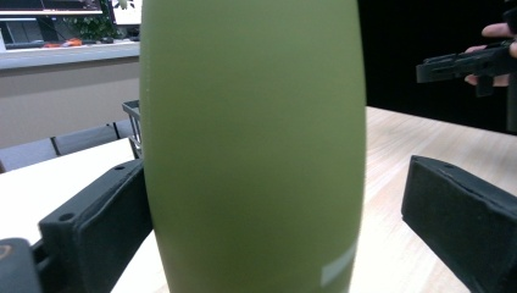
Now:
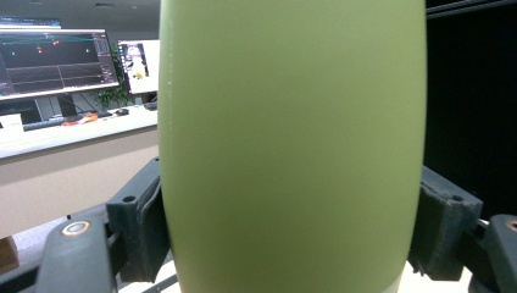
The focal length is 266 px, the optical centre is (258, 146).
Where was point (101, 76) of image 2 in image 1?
[83, 1]
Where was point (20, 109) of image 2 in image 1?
out of view
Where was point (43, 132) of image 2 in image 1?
[25, 51]
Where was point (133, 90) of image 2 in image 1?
[117, 21]
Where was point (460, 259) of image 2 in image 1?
on the gripper
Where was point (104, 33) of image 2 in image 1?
out of view
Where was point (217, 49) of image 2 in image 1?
out of view
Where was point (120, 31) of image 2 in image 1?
out of view
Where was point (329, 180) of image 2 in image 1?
out of view
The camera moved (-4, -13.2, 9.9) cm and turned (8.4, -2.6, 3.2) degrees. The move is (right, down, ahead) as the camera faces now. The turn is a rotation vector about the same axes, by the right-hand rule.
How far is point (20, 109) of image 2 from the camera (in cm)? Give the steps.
In image 1: out of view, so can't triangulate
Estimated depth: about 329.1 cm
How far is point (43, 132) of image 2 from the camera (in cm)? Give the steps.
In image 1: (25, 51)
Lens distortion: small
Corrected for the turn = (25, 51) rotated by (-8.4, 2.6, -3.2) degrees = (50, 107)
Parallax in y = 107 - 132 = -25 px
Pixels from centre = 107 - 146 = -39 px
Depth = (focal length * move down - pixels from centre * move ahead) / parallax = (266 * (-13.2) - (-39) * 9.9) / (-25) = (-3511.2 - (-386.1)) / (-25) = -3125.1 / (-25) = 125.0 cm
